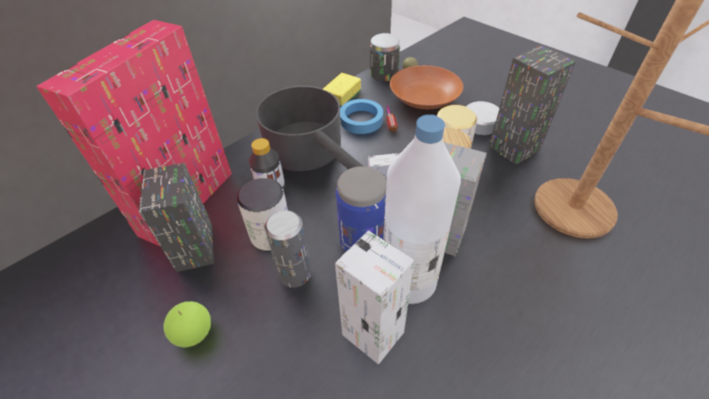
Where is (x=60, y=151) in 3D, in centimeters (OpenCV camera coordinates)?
(-69.1, -11.3, 96.7)

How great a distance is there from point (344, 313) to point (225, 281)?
23.6cm

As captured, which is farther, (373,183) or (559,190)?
(559,190)

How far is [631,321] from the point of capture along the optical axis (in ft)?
2.000

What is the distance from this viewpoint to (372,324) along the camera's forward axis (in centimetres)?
50.2

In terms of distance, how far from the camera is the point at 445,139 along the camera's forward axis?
2.256 feet

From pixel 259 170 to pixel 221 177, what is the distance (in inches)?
4.84

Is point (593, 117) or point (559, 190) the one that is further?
point (593, 117)

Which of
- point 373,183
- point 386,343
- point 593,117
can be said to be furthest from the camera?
point 593,117

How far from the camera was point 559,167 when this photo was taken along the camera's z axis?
836 millimetres

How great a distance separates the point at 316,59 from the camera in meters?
1.394

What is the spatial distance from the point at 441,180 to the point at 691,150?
73.3 cm

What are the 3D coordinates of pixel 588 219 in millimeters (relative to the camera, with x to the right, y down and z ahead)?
(412, 36, 724)

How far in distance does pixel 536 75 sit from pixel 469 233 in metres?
0.297

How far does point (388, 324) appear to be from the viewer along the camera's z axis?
0.514m

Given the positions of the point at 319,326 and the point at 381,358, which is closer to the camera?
the point at 381,358

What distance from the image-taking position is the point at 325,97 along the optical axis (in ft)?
2.910

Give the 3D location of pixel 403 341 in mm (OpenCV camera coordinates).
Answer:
(71, 206, 598)

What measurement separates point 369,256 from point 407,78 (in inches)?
27.05

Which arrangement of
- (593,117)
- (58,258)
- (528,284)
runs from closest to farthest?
(528,284), (58,258), (593,117)

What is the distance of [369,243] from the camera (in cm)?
48.4

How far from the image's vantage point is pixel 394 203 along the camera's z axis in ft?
1.625

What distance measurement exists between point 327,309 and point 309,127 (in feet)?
1.492
